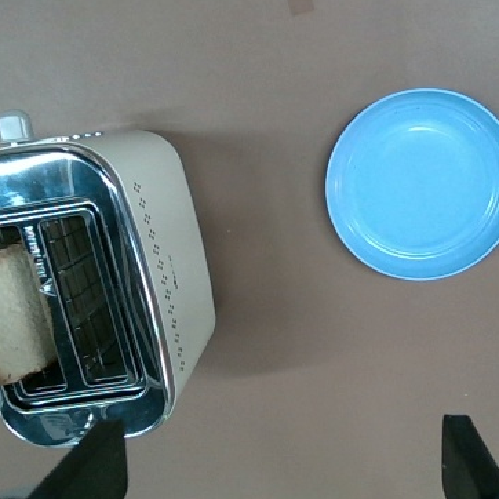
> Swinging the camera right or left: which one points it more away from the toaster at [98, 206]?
Right
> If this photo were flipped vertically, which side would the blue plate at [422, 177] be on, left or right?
Right
